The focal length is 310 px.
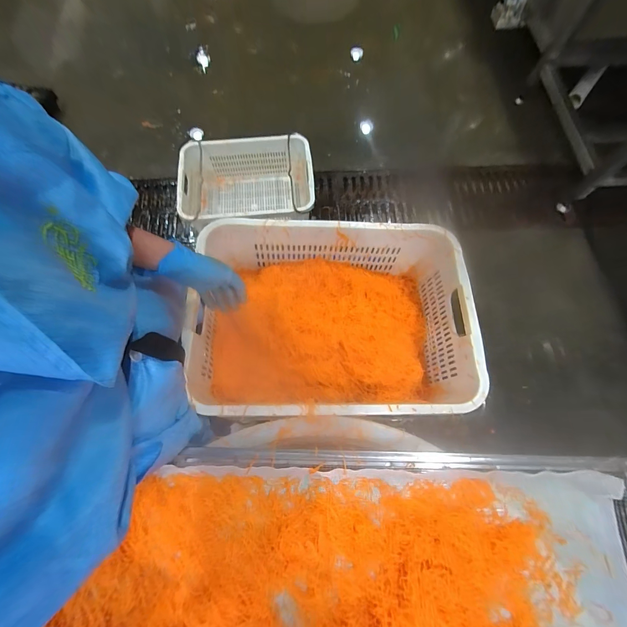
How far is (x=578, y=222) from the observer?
63.38 inches

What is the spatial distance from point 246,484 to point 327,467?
5.82 inches

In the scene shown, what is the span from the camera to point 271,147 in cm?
152.3

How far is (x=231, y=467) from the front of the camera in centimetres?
52.4

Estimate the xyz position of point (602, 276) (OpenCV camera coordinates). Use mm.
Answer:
(1483, -189, 1599)

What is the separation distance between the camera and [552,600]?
1.617 feet

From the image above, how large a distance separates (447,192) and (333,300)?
1.48m

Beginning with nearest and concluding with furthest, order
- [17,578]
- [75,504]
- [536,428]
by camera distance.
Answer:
[17,578]
[75,504]
[536,428]

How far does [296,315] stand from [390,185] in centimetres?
134.0

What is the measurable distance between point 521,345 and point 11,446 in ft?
5.18

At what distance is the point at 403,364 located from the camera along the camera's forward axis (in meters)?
0.76

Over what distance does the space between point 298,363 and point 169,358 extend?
0.35 m

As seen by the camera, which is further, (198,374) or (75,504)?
(198,374)

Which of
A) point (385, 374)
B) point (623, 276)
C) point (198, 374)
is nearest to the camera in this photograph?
point (198, 374)

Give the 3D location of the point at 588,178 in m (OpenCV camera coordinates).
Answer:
(1.338, -0.659, 1.518)

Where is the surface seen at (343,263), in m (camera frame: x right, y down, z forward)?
(0.084, -0.139, 0.866)

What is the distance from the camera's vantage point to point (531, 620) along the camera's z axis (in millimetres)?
491

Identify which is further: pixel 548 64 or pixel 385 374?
pixel 548 64

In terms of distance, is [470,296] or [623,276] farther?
[623,276]

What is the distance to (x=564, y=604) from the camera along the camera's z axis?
49.4 cm

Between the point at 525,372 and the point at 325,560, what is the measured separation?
4.001 feet

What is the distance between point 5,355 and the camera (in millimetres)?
185

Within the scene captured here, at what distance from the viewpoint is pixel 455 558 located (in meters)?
0.49
